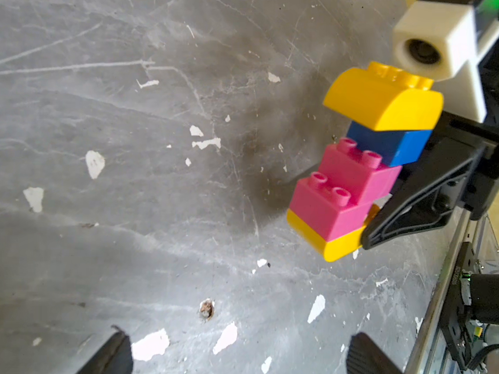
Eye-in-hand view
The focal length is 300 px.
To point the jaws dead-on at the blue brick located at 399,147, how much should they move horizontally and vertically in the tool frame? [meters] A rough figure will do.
right: 0.09, up: 0.03
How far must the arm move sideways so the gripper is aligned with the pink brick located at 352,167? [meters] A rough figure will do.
right: 0.06
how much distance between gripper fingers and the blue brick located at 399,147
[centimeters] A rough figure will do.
12
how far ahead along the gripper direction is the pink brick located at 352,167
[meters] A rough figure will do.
0.09
